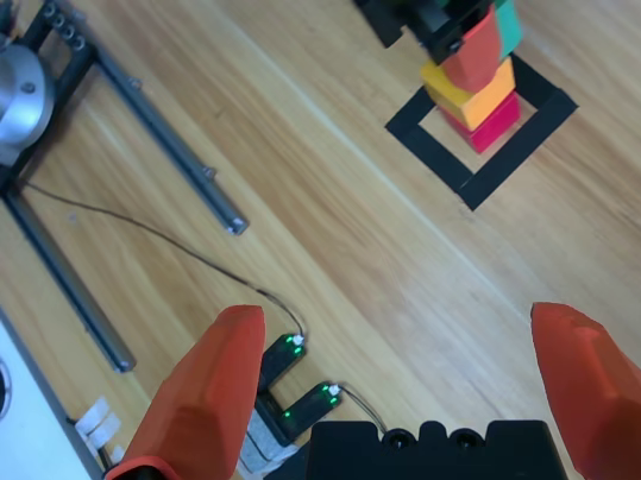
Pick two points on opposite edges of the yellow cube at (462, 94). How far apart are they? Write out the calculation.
Actual size ~ 5.0 cm
Opposite edges: (430, 96), (509, 92)
Apparent size = sqrt((509 - 430)**2 + (96 - 92)**2) = 79 px
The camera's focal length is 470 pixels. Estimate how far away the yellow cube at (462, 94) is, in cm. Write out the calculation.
Distance from the camera = focal length * actual size / apparent size = 470 * 5.0 / 79 = 29.7 cm
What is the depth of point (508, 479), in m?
0.072
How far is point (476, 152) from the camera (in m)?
0.350
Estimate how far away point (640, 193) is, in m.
0.311
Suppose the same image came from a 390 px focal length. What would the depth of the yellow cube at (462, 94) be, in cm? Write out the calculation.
Distance from the camera = focal length * actual size / apparent size = 390 * 5.0 / 79 = 24.7 cm
